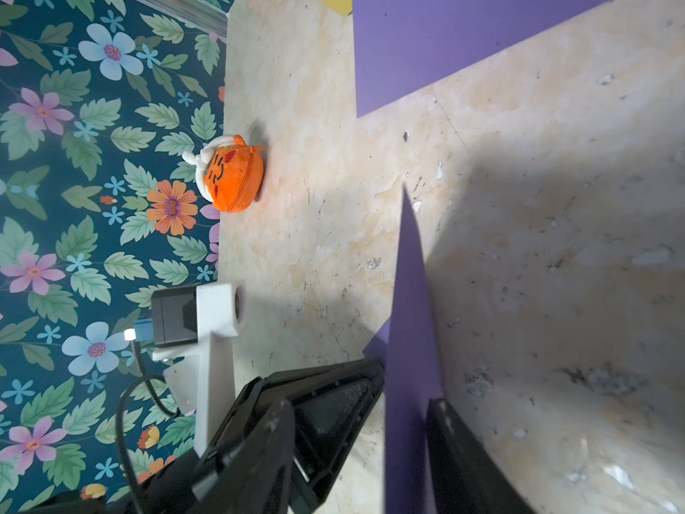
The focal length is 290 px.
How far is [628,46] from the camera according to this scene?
104 millimetres

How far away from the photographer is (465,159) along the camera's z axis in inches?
6.17

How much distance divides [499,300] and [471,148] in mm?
77

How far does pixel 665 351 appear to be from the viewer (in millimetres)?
95

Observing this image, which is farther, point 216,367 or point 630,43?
point 216,367

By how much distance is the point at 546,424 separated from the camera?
0.12 m

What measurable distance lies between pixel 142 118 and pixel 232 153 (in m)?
0.36

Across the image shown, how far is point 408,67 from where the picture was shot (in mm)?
191

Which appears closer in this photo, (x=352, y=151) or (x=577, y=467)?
(x=577, y=467)

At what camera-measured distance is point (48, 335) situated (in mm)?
509

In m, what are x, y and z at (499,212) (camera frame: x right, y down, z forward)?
(0.079, -0.021, 0.141)

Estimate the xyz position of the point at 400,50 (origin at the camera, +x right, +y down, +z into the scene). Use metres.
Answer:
(0.041, -0.134, 0.196)

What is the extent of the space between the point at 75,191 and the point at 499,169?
0.68m

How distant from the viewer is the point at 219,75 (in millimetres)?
653

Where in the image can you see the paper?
(410, 312)

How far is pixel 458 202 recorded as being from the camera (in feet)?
0.52

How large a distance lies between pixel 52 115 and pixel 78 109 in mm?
38

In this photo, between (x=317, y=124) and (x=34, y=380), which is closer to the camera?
(x=317, y=124)
